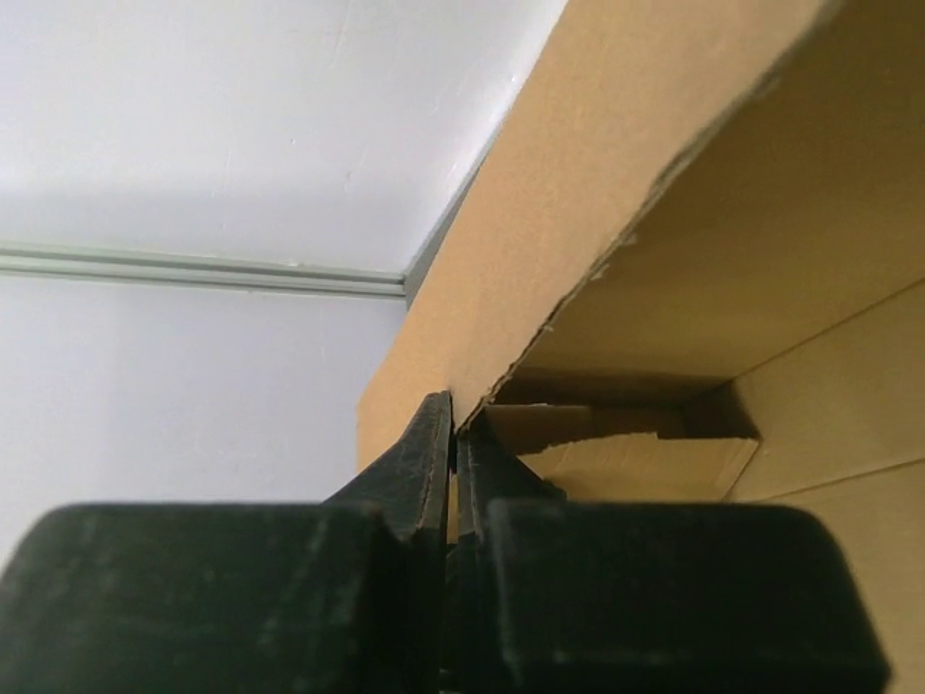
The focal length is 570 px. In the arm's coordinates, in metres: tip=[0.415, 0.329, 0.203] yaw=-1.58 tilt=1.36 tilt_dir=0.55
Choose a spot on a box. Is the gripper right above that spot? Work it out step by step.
Box: at (743, 223)
Going straight down, the gripper lands at: (908, 415)
Gap right in the image: about 0.018 m (as if seen from straight overhead; perspective puts the point's pixel left of the landing spot)
Gap up in the image: about 0.058 m
Image right, in the arm's axes = (cos(yaw), sin(yaw)) = (cos(-1.58), sin(-1.58)) = (-0.009, -1.000)
Image up, in the arm's axes = (-sin(yaw), cos(yaw)) = (1.000, -0.009)
Move = gap right * image right + gap up * image up = 0.018 * (-0.009, -1.000) + 0.058 * (1.000, -0.009) = (0.058, -0.019) m
Goal = tip + move = (0.415, 0.329) + (0.058, -0.019) = (0.473, 0.310) m
Distance to move = sqrt(0.058^2 + (-0.019)^2) = 0.061 m
Lined up (within 0.02 m)? 0.061 >= 0.02, so no
